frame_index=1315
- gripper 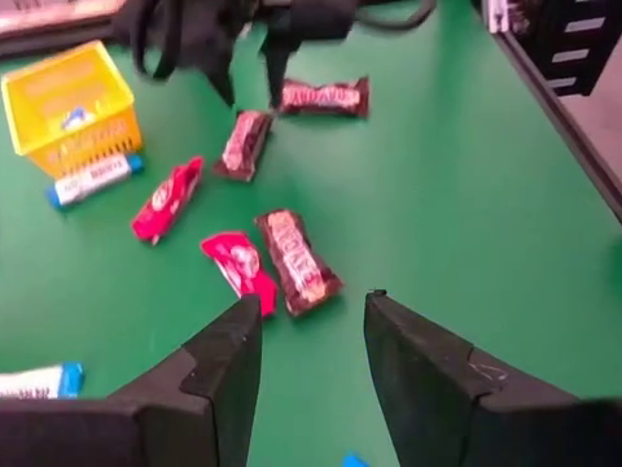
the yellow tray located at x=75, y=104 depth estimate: 0.47 metres
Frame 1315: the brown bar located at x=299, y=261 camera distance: 0.30 metres
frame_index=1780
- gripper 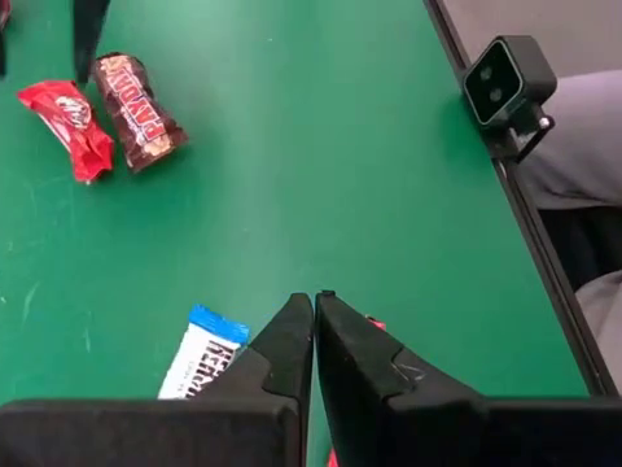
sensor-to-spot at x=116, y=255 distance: 0.24 metres
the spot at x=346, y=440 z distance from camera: 0.08 metres
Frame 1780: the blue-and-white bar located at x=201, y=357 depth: 0.22 metres
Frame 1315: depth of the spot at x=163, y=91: 0.48 metres
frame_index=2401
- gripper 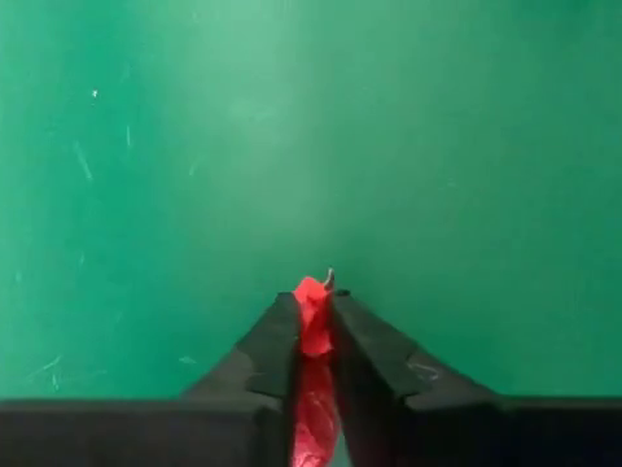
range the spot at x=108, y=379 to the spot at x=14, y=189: 0.07 metres
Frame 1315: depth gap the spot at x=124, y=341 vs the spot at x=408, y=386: 0.21 metres
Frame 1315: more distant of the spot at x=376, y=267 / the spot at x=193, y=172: the spot at x=193, y=172
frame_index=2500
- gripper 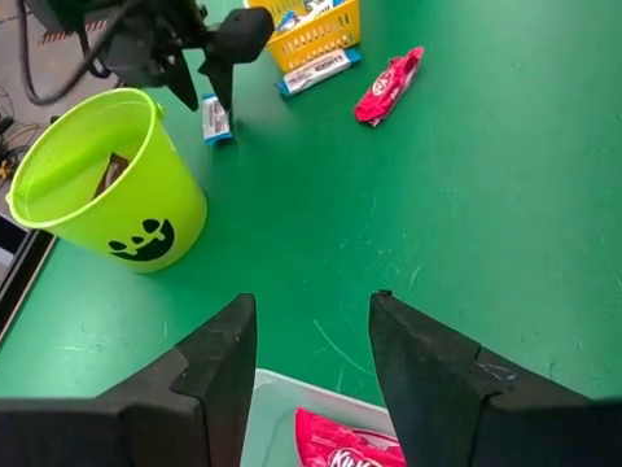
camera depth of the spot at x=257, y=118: 0.46 metres
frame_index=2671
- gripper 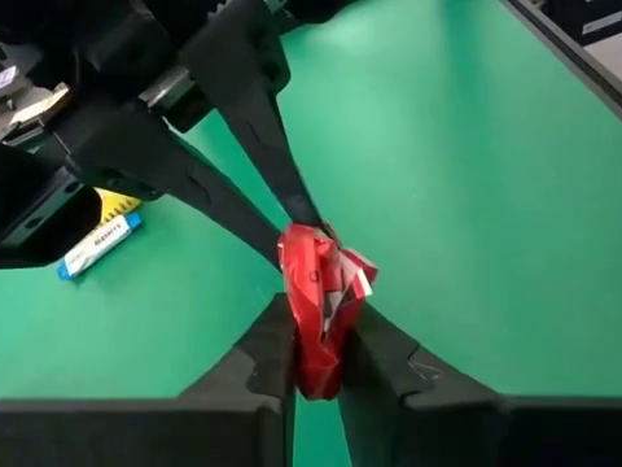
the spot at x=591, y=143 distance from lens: 0.29 metres
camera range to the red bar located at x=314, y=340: 0.09 metres
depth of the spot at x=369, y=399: 0.08 metres
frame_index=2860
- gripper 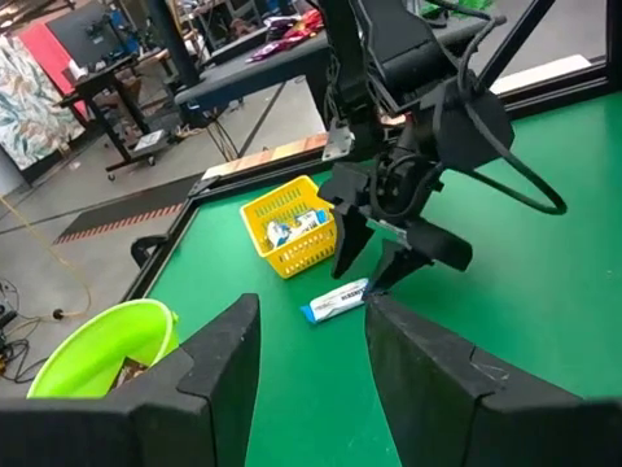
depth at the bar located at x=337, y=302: 0.46 metres
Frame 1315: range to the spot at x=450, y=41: 0.49 metres
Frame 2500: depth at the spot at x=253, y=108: 0.47 metres
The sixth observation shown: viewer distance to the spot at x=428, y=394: 0.07 metres
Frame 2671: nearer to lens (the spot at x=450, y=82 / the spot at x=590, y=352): the spot at x=590, y=352
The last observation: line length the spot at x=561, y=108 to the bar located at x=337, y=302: 0.46 metres
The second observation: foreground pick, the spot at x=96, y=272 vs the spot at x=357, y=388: the spot at x=357, y=388
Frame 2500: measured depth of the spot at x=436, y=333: 0.08 metres
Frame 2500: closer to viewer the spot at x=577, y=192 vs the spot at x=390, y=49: the spot at x=577, y=192
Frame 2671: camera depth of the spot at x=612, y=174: 0.27 metres
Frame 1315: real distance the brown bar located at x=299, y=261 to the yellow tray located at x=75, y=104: 0.36 metres
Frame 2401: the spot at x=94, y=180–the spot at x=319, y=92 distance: 0.08 metres
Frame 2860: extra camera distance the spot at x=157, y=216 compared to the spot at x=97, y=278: 0.44 metres
